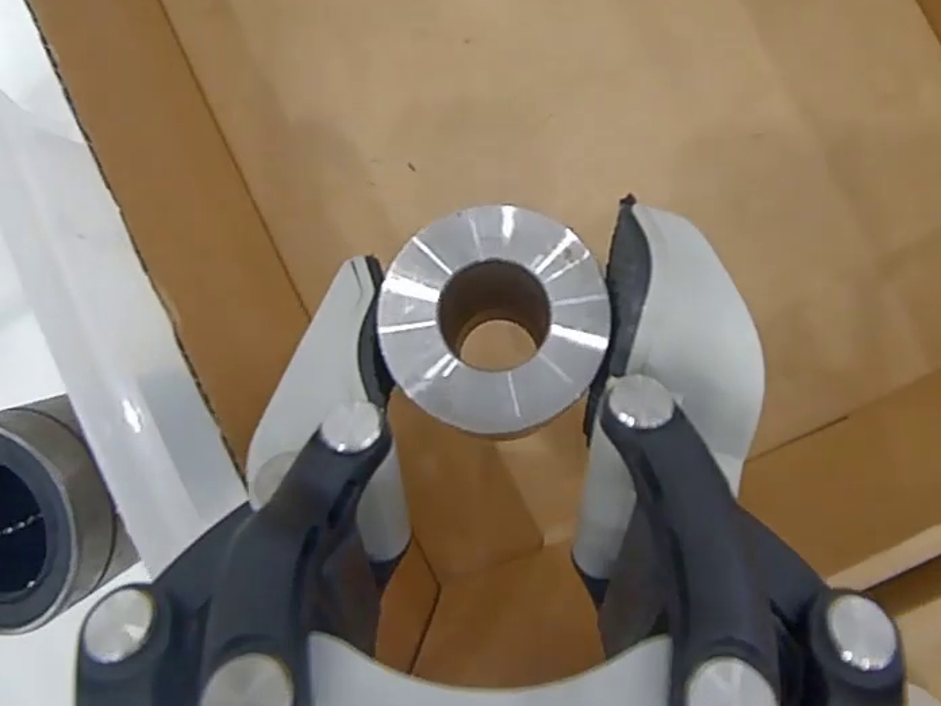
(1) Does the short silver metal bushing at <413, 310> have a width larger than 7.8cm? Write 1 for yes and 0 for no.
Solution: 0
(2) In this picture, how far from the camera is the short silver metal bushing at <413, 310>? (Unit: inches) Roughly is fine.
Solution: Somewhere near 4in.
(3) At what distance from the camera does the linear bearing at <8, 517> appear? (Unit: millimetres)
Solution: About 163mm.
